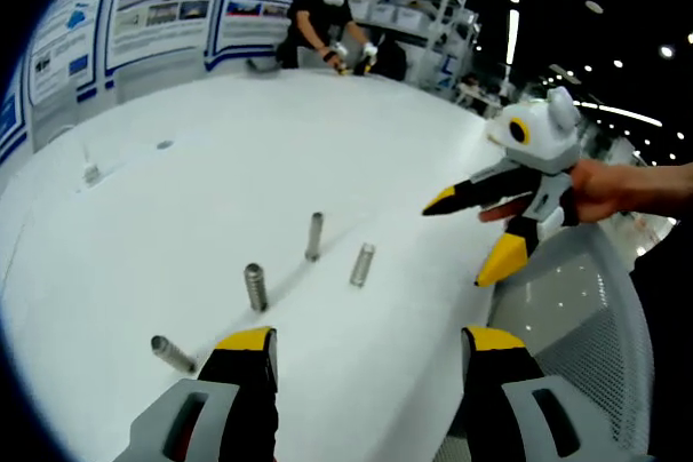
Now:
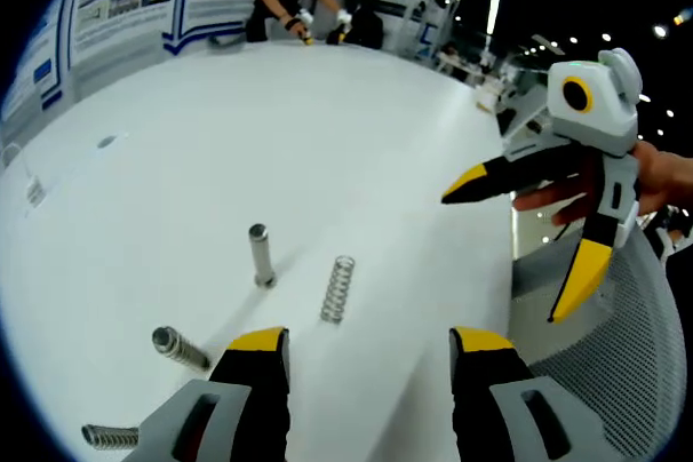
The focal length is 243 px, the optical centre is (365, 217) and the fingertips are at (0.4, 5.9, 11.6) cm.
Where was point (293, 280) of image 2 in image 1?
[330, 259]
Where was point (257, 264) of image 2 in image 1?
[310, 241]
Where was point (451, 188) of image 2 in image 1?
[429, 203]
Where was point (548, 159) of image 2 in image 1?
[504, 180]
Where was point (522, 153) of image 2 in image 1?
[483, 177]
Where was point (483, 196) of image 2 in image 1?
[453, 209]
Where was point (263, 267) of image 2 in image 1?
[313, 244]
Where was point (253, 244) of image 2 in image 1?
[312, 223]
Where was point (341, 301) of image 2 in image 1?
[364, 273]
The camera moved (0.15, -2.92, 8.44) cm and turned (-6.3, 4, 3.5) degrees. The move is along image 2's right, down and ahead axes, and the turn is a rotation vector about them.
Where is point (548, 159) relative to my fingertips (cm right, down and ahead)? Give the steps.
Match in image 1: (504, 180)
Lens distortion: too large to triangulate
Depth ≈ 15.1 cm
Right of the camera ≈ 14.7 cm
Down from the camera ≈ -4.7 cm
From the fingertips = (right, down, depth) - fingertips = (14.7, -4.7, 15.1) - (0.4, 5.9, 11.6) = (14.3, -10.6, 3.5) cm
Between the fingers? no
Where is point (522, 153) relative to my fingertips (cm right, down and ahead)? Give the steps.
Match in image 1: (483, 177)
Lens distortion: too large to triangulate
Depth ≈ 16.8 cm
Right of the camera ≈ 13.1 cm
Down from the camera ≈ -5.3 cm
From the fingertips = (right, down, depth) - fingertips = (13.1, -5.3, 16.8) - (0.4, 5.9, 11.6) = (12.7, -11.2, 5.2) cm
Between the fingers? no
